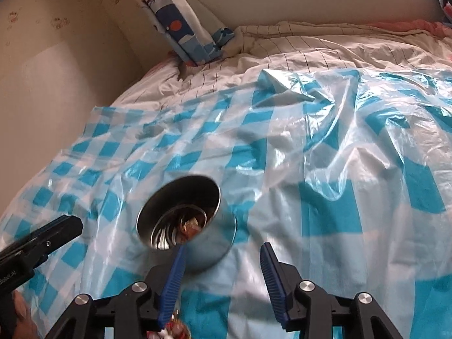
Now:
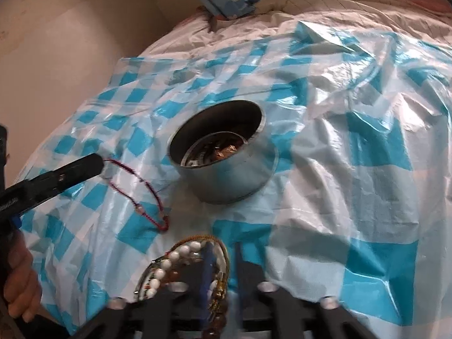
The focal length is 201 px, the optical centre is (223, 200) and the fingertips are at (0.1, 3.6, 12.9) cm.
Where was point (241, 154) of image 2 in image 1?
[201, 235]
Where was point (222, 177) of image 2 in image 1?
[186, 255]
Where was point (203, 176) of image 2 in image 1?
[169, 254]
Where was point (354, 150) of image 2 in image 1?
[305, 221]
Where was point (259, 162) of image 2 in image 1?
[219, 235]
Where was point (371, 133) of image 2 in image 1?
[322, 202]
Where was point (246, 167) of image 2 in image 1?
[207, 243]
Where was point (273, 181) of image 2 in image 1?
[232, 253]
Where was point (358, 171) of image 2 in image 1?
[308, 242]
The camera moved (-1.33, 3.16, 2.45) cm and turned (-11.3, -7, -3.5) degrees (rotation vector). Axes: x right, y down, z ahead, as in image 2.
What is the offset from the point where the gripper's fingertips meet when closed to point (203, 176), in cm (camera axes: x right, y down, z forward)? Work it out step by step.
Same point in image 1: (169, 254)
Lens distortion: too large to triangulate
Depth ≈ 16.0 cm
Right of the camera = (x − centre x) × depth ÷ focal length = (203 − 223) × 16.0 ÷ 201 = -1.6 cm
Down from the camera = (y − centre y) × depth ÷ focal length = (176 − 200) × 16.0 ÷ 201 = -1.9 cm
Offset = (right, down, depth) − fingertips = (-1.6, -1.9, 16.0) − (0.1, 3.6, 12.9) = (-1.7, -5.5, 3.1) cm
Between the fingers? no
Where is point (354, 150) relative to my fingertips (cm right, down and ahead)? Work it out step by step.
Same point in image 1: (305, 221)
Lens distortion: too large to triangulate
Depth ≈ 13.0 cm
Right of the camera ≈ 10.3 cm
Down from the camera ≈ -4.0 cm
Offset = (right, down, depth) − fingertips = (10.3, -4.0, 13.0) − (0.1, 3.6, 12.9) = (10.2, -7.6, 0.1) cm
Between the fingers? no
